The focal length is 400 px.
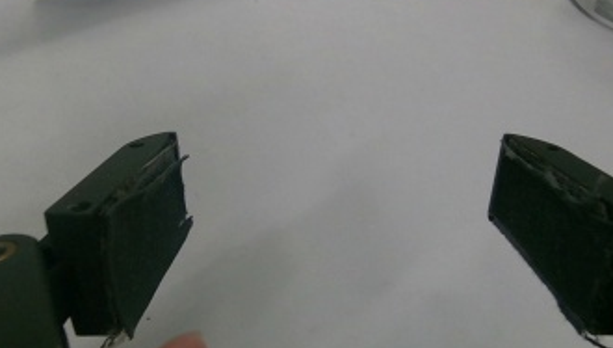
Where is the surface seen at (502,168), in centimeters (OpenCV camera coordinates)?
(4.7, -0.1, 9.5)

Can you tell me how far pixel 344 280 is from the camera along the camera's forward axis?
0.472 ft

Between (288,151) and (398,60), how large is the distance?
3.40 inches

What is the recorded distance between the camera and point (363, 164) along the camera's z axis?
0.171m

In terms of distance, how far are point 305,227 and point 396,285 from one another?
0.128 ft

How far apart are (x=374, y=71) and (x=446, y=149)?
2.11 inches

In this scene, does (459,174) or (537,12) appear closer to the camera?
(459,174)

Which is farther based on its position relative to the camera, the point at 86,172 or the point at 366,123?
the point at 366,123

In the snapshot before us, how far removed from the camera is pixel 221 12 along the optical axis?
20.4 cm

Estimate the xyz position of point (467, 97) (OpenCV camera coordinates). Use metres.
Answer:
(0.083, -0.039, 0.205)

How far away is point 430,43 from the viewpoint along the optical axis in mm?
223

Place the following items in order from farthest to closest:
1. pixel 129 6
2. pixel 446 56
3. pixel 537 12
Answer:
pixel 537 12 → pixel 446 56 → pixel 129 6

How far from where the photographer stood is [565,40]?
0.821 feet

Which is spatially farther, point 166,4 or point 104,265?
point 166,4

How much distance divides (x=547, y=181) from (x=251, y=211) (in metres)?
0.099

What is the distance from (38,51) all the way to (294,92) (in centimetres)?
11.1

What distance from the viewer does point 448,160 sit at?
0.181 m

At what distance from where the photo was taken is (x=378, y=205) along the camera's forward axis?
0.162 metres

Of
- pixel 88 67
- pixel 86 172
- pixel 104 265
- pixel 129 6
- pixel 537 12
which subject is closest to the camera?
pixel 104 265

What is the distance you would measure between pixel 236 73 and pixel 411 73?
89 millimetres

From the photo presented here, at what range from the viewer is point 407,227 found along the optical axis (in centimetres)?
16.0

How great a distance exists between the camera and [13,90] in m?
0.159

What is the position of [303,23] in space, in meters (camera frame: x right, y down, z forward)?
(-0.001, -0.080, 0.212)
